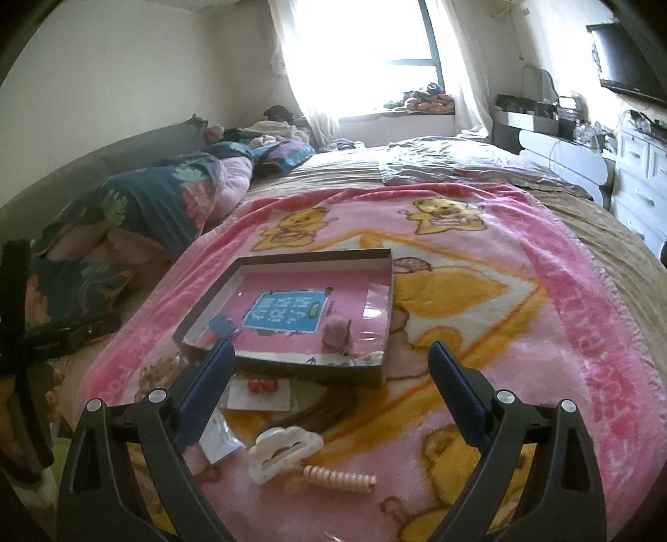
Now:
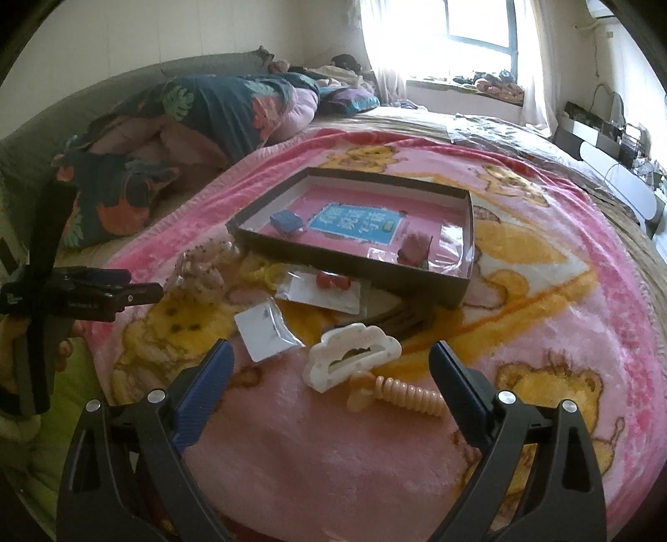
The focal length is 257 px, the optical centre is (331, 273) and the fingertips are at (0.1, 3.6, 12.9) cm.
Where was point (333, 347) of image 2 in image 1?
[262, 450]
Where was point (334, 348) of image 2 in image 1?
[263, 451]
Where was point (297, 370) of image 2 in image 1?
[245, 466]
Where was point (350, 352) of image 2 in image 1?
[277, 451]
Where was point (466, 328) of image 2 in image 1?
[391, 404]
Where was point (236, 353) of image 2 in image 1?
[199, 456]
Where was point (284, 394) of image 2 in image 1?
[239, 485]
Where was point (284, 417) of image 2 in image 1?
[242, 501]
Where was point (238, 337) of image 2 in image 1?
[197, 444]
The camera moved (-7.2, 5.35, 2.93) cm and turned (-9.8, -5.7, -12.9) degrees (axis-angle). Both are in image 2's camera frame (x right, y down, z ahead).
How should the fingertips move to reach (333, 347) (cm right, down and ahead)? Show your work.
Same point in image 1: (262, 450)
Lens distortion: too large to triangulate
Depth by eye ≈ 17.8 cm
Right of the camera ≈ 0.2 cm
Down from the camera ≈ 5.3 cm
From the fingertips = (right, down, depth) - fingertips = (0.2, 5.3, 17.8) - (0.1, 3.6, 12.9) = (0.1, 1.7, 4.9) cm
Between the fingers? no
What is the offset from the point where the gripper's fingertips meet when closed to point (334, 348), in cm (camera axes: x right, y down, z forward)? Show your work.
Same point in image 1: (263, 451)
Lens distortion: too large to triangulate
Depth by eye ≈ 17.8 cm
Right of the camera = (x - centre x) · depth / focal length = (334 - 331) · 17.8 / 257 = 0.2 cm
Down from the camera = (y - centre y) · depth / focal length = (348 - 273) · 17.8 / 257 = 5.2 cm
From the fingertips = (right, down, depth) - fingertips = (0.2, 5.2, 17.8) - (0.1, 3.6, 12.9) = (0.1, 1.6, 4.9) cm
Between the fingers? no
